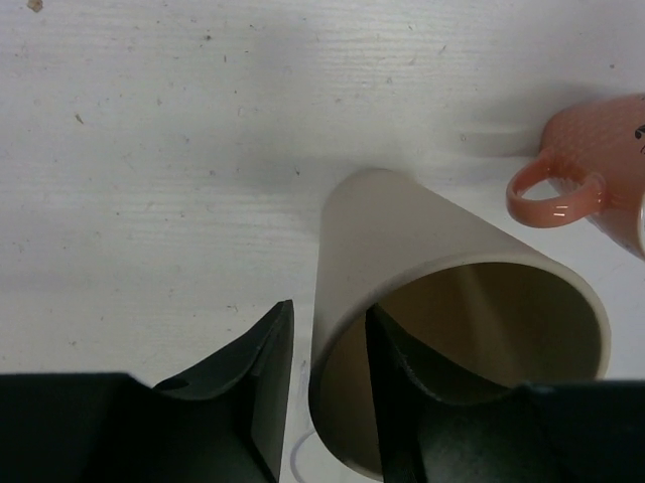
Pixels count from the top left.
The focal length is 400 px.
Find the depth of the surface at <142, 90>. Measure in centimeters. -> Depth: 18.1 cm.
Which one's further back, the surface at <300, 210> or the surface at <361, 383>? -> The surface at <300, 210> is the farther one.
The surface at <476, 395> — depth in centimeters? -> Roughly 6.7 cm from the viewpoint.
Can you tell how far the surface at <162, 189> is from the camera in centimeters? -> The surface at <162, 189> sits about 20.2 cm away.
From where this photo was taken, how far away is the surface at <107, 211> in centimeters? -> Close to 20.4 cm.
